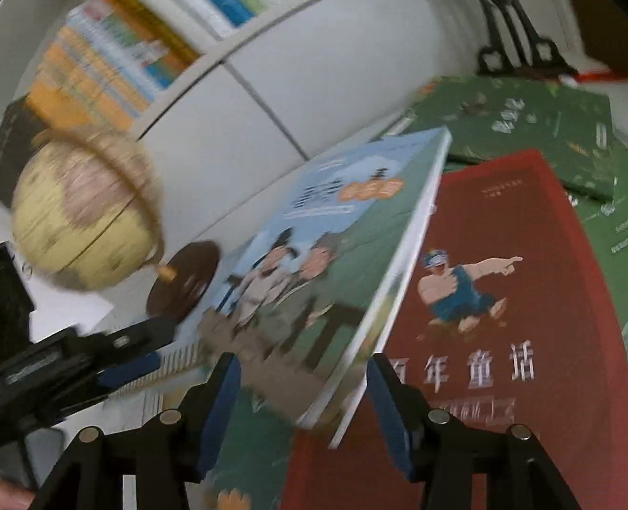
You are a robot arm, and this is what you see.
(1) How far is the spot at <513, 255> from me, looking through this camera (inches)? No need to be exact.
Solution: Roughly 5 inches.
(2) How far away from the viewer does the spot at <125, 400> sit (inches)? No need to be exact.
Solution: About 10 inches from the camera.
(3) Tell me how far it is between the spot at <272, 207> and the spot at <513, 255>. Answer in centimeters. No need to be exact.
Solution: About 27 centimeters, straight-line.
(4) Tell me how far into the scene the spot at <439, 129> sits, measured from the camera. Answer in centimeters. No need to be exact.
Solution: Close to 20 centimeters.
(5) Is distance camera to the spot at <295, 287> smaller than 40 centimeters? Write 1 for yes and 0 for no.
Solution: 1
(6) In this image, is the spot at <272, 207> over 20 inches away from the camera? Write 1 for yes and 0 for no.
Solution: 0
